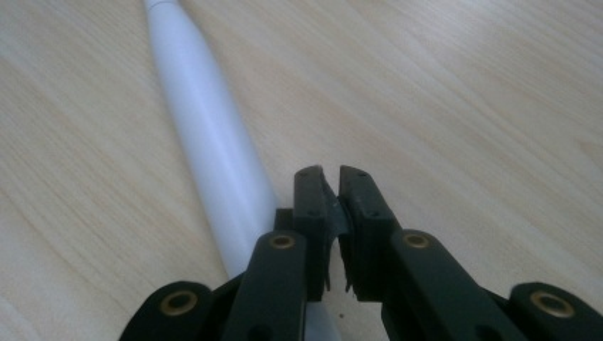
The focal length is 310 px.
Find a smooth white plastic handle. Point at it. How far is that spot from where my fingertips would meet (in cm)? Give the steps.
Where the fingertips would meet: at (325, 188), depth ≈ 11.2 cm
Smooth white plastic handle: at (229, 174), depth ≈ 11.5 cm
Forward = object depth − fingertip depth = 11.5 − 11.2 = 0.3 cm
Right of the fingertips ≈ -3.5 cm
Down from the fingertips ≈ -0.5 cm
Straight-line distance = √(forward² + right² + down²) = √(0.3² + (-3.5)² + (-0.5)²) = 3.5 cm
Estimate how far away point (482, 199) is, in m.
0.136
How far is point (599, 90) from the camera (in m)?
0.161
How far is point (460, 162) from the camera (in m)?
0.141
